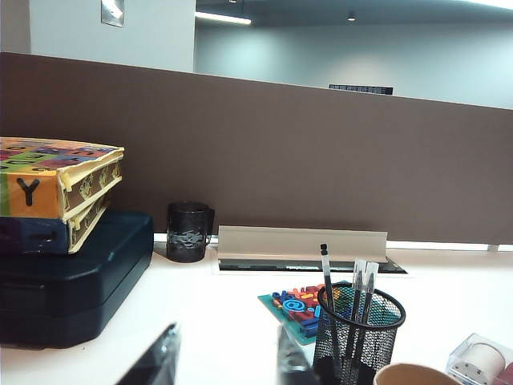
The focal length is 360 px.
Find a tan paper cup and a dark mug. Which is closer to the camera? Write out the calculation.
Tan paper cup: at (406, 372), depth ≈ 29.9 cm
Dark mug: at (189, 218), depth ≈ 66.3 cm
Depths: 29.9 < 66.3
Closer: tan paper cup
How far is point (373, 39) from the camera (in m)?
5.454
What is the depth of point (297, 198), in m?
0.777
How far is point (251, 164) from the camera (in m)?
0.740
